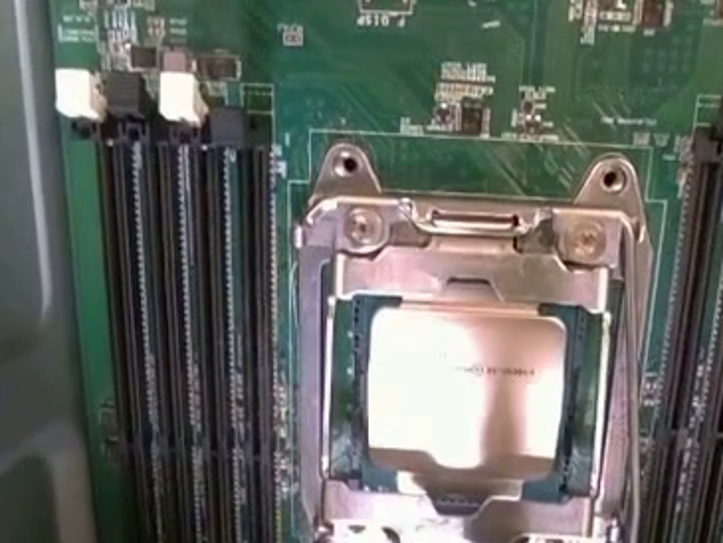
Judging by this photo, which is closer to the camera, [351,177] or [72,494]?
[351,177]

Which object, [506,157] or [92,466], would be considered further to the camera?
[92,466]

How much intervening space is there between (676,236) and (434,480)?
7.5 cm

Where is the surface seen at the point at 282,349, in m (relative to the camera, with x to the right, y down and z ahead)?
(-0.018, 0.018, 0.179)

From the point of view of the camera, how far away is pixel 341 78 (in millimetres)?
166

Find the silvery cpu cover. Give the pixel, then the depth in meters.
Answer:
(462, 246), 0.162 meters

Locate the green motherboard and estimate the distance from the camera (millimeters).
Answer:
[450, 54], 162 millimeters

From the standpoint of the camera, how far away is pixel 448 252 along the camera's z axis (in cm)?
16.3

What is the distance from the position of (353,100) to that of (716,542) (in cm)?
12.8

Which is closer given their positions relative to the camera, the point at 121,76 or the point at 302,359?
the point at 121,76

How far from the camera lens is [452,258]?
0.163 meters

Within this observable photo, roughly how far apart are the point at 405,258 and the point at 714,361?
0.070 meters

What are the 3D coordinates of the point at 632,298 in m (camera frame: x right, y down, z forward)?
(0.058, 0.006, 0.162)

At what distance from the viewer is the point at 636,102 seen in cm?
15.7

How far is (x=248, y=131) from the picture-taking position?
0.154m

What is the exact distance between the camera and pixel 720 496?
0.166m

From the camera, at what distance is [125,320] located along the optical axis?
18.0 cm

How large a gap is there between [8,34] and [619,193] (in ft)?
0.414

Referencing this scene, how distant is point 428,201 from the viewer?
16.3 centimetres
